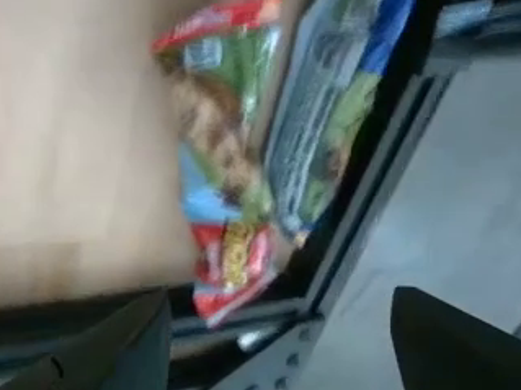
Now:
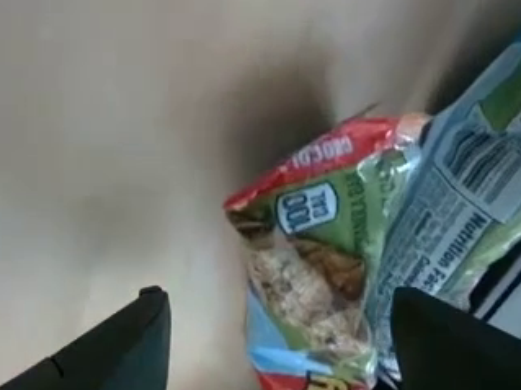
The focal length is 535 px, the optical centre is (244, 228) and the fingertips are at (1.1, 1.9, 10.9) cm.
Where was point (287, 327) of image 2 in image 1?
[201, 155]
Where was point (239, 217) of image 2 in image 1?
[161, 57]
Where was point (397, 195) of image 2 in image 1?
[266, 61]
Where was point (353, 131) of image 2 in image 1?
[232, 6]
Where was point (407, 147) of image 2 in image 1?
[272, 24]
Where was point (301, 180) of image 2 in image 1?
[199, 34]
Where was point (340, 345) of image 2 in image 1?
[237, 167]
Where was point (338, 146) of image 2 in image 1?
[223, 14]
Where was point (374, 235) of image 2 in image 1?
[255, 86]
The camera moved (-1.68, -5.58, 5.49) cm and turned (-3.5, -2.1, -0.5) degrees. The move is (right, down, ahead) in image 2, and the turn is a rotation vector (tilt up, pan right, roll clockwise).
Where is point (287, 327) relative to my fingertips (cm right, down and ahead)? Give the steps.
Same point in image 1: (201, 155)
Lens distortion: small
With the camera's turn undone = (201, 155) rotated by (3.5, 2.1, 0.5) degrees = (221, 121)
Disparity in y = 121 - 327 = -206 px
Pixels from centre = 121 - 228 = -107 px
Depth = (focal length * move down - pixels from centre * move ahead) / disparity = (535 * (-5.58) - (-107) * 5.49) / (-206) = (-2985.3 - (-587.43)) / (-206) = -2397.87 / (-206) = 11.6 cm
Right of the camera = (x - centre x) * depth / focal length = (287 - 244) * 11.6 / 535 = 0.9 cm
Down from the camera = (y - centre y) * depth / focal length = (327 - 228) * 11.6 / 535 = 2.1 cm
Offset = (right, down, depth) - fingertips = (0.9, 2.1, 11.6) - (1.1, 1.9, 10.9) = (-0.2, 0.2, 0.7) cm
Between the fingers? maybe
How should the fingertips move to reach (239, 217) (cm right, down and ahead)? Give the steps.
Same point in image 1: (161, 57)
Lens distortion: small
With the camera's turn undone = (161, 57) rotated by (3.5, 2.1, 0.5) degrees = (181, 21)
Disparity in y = 21 - 217 = -196 px
Pixels from centre = 21 - 228 = -207 px
Depth = (focal length * move down - pixels from centre * move ahead) / disparity = (535 * (-5.58) - (-207) * 5.49) / (-196) = (-2985.3 - (-1136.43)) / (-196) = -1848.87 / (-196) = 9.4 cm
Right of the camera = (x - centre x) * depth / focal length = (239 - 244) * 9.4 / 535 = -0.1 cm
Down from the camera = (y - centre y) * depth / focal length = (217 - 228) * 9.4 / 535 = -0.2 cm
Offset = (right, down, depth) - fingertips = (-0.1, -0.2, 9.4) - (1.1, 1.9, 10.9) = (-1.2, -2.1, -1.5) cm
Between the fingers? no
